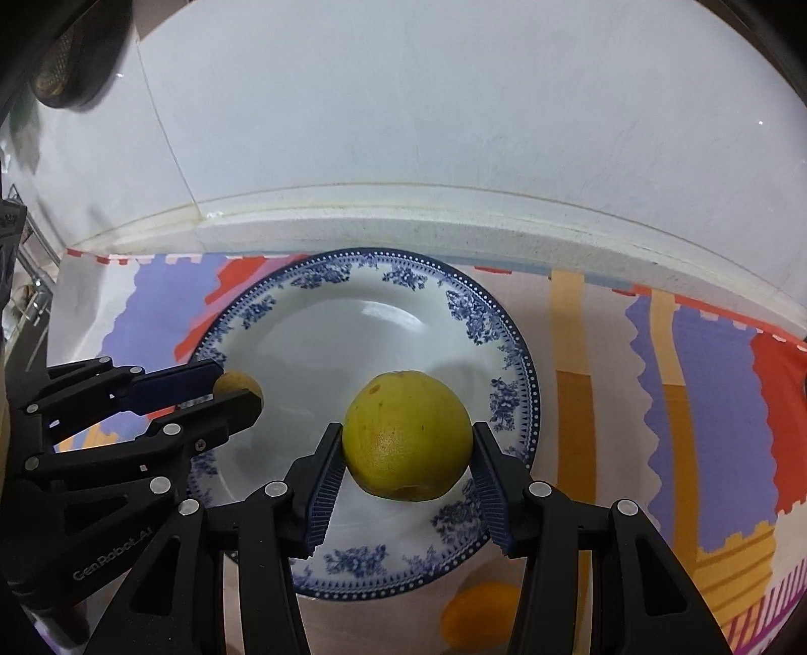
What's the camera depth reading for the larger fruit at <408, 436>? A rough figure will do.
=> It's about 0.10 m away.
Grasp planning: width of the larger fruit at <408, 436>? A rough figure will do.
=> Around 0.05 m, I'd say.
